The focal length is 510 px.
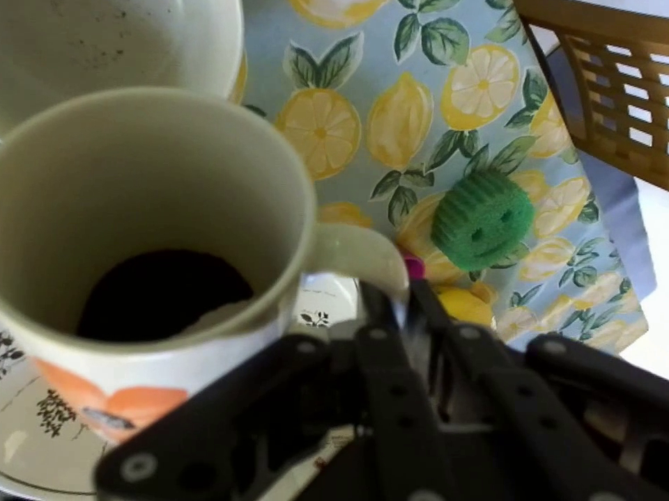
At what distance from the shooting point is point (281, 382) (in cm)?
10.5

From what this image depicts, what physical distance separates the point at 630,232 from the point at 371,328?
2.163m

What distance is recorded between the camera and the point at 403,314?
0.151 meters

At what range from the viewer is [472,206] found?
46.3 cm

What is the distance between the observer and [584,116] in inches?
36.74

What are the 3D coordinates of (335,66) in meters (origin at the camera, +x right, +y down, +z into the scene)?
(0.000, -0.133, 0.369)

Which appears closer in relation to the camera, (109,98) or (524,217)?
(109,98)

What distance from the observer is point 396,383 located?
3.93 inches

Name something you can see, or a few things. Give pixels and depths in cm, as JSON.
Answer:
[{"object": "round green sponge", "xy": [483, 220], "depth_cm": 47.1}]

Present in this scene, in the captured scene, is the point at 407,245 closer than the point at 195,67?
No

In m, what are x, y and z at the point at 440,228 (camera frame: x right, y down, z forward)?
(0.099, -0.021, 0.488)

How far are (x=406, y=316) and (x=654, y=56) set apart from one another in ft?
2.344

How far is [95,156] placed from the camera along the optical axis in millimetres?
164

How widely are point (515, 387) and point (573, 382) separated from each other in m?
0.023

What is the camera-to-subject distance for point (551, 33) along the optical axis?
33.38 inches

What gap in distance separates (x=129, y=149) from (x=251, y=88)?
0.646 ft

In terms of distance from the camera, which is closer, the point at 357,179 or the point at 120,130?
the point at 120,130

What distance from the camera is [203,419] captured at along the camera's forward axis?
0.093m
